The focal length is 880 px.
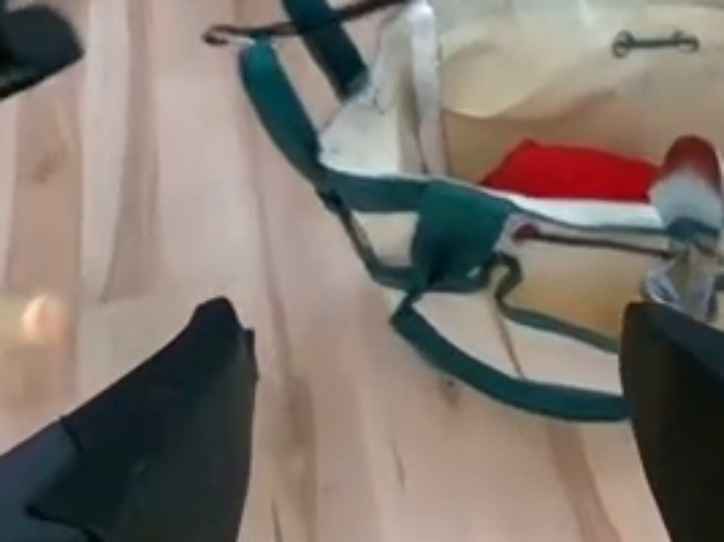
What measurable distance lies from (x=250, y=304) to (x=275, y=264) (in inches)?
0.95

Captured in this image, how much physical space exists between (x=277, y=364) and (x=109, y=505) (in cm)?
34.7

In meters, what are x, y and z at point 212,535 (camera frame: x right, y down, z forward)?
(-0.014, 0.026, 0.088)

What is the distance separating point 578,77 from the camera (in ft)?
1.093

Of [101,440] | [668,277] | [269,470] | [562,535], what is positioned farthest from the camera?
[269,470]

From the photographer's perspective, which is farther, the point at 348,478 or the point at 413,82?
the point at 348,478

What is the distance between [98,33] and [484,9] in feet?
1.052

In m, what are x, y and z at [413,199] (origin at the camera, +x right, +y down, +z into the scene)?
(0.016, -0.022, 0.270)

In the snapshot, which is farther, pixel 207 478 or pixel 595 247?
pixel 595 247

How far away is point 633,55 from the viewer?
1.066ft

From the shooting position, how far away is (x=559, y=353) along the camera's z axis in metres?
0.308

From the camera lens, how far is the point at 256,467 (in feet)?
1.272

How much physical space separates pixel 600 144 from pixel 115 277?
0.249m

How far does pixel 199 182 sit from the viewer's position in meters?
0.474

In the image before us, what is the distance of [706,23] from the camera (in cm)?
30.9

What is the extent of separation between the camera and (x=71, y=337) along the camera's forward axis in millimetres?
439

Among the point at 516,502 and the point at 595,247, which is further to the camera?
the point at 516,502

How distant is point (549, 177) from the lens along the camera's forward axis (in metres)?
0.354

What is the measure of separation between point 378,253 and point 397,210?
0.024m

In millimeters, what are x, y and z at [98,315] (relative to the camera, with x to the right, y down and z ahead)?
(-130, 22, 443)

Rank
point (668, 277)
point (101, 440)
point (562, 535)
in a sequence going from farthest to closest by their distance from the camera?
point (562, 535) → point (668, 277) → point (101, 440)

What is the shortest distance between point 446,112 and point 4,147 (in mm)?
294

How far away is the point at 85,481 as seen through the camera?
0.067 m
